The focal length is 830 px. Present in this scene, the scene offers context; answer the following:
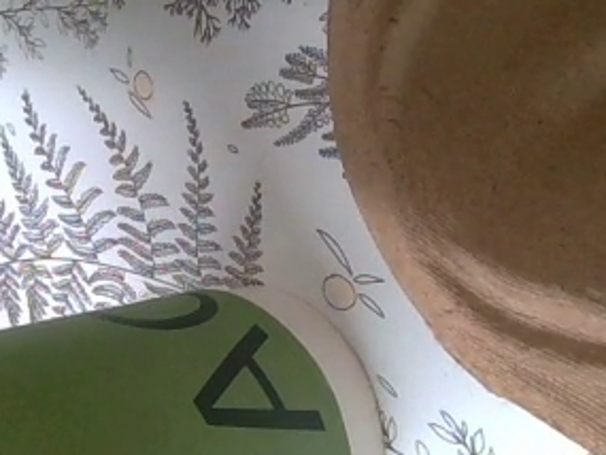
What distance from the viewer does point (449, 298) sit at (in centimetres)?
10.7

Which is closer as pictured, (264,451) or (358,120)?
(358,120)

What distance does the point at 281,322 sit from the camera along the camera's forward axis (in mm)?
176

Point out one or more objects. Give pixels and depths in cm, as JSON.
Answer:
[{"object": "brown moulded-pulp cup carrier", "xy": [547, 88], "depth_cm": 11.9}]

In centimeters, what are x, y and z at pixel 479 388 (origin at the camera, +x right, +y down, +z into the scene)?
(3.3, 3.0, 16.0)

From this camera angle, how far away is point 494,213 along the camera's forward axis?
0.109 metres

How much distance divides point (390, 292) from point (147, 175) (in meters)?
0.076

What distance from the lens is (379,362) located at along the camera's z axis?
0.175 meters

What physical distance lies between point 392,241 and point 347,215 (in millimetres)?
60

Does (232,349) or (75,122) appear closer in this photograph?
(232,349)

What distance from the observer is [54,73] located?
22.9cm

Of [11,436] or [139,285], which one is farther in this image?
[139,285]

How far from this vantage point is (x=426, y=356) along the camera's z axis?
167mm

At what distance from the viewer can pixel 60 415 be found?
0.430 feet

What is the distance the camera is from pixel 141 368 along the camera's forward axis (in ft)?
0.484

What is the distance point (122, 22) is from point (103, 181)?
0.146 ft

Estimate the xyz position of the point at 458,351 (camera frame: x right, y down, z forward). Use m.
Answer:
(0.019, 0.016, 0.108)

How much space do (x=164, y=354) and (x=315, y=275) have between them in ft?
0.137
